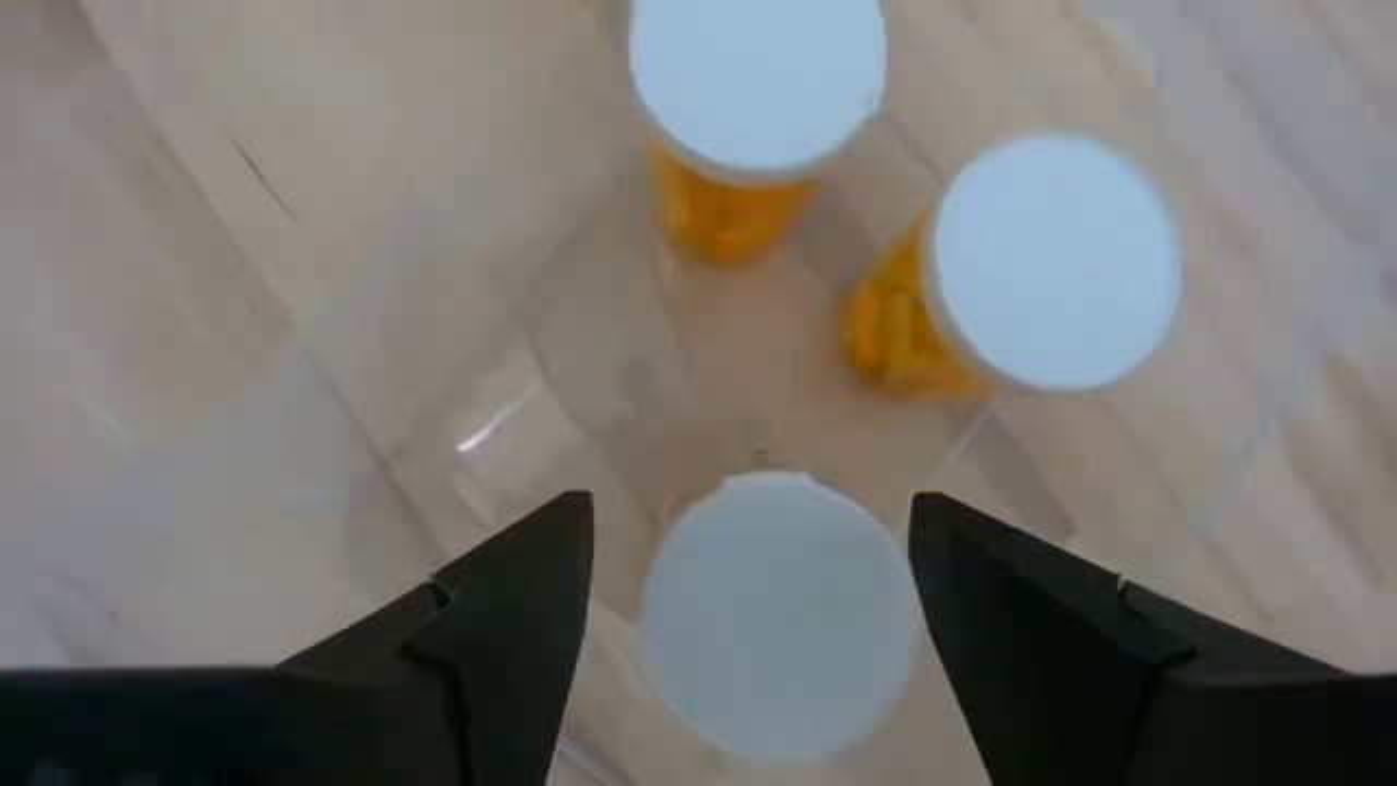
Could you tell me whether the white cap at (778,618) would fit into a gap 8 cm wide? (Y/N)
Y

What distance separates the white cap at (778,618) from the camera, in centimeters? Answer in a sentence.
I'd say 11 cm.

